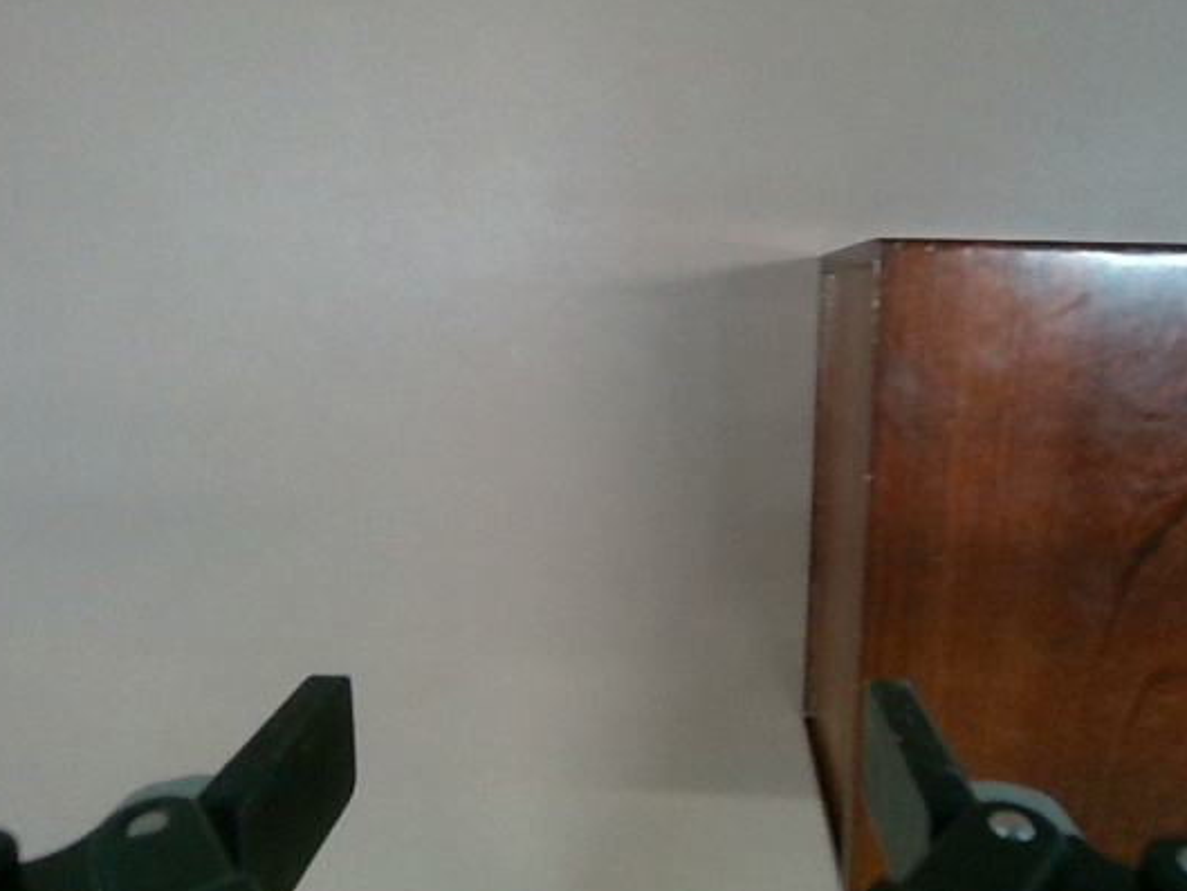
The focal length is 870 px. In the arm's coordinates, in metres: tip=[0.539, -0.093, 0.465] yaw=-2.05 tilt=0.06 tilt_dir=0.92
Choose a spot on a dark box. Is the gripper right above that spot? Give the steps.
Dark box: pixel (1105, 546)
Going straight down, the gripper lands at: (686, 430)
Offset right in the picture ≈ 0.205 m
Offset up in the picture ≈ -0.032 m
Picture right, in the arm's axes = (cos(yaw), sin(yaw)) = (cos(-2.05), sin(-2.05)) = (-0.461, -0.887)
Picture up, in the arm's axes = (-sin(yaw), cos(yaw)) = (0.887, -0.461)
Move = offset right * picture right + offset up * picture up = 0.205 * (-0.461, -0.887) + (-0.032) * (0.887, -0.461) = (-0.123, -0.167) m
Goal = tip + move = (0.539, -0.093) + (-0.123, -0.167) = (0.416, -0.260) m
Length of the move = sqrt((-0.123)^2 + (-0.167)^2) = 0.207 m
Lined up (within 0.02 m)? 0.207 >= 0.02, so no
